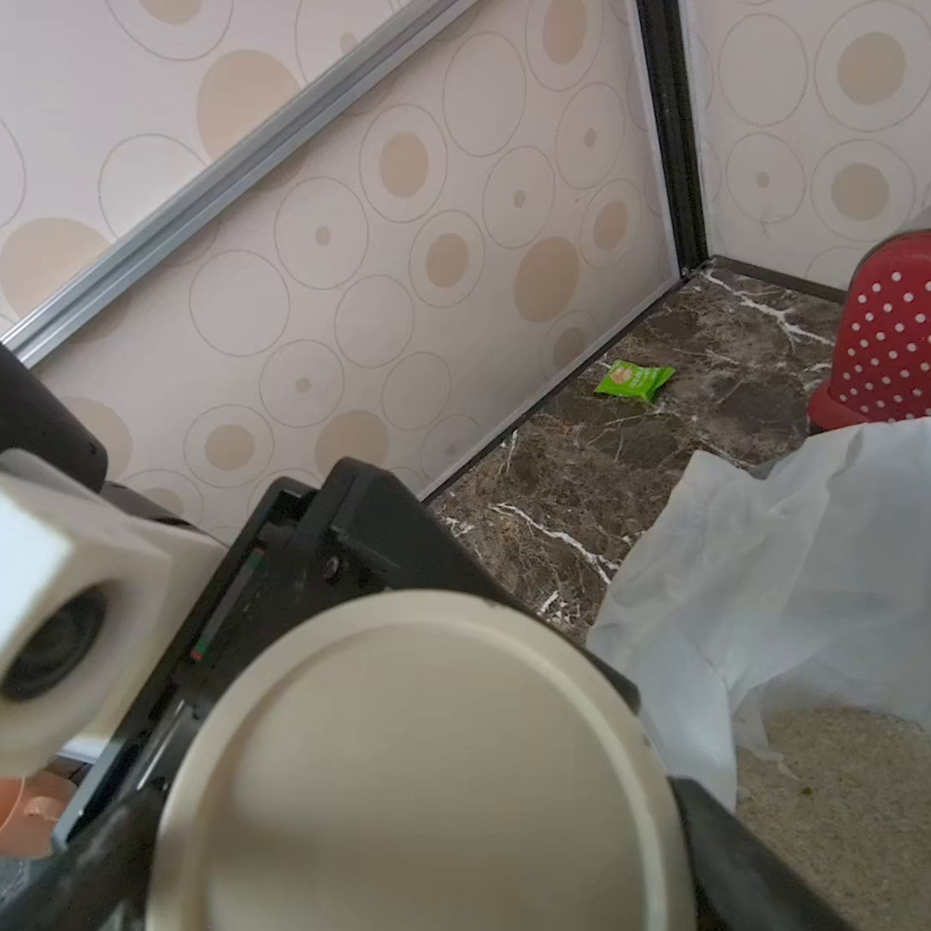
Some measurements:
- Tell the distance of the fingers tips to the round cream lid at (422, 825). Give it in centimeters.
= 1.3
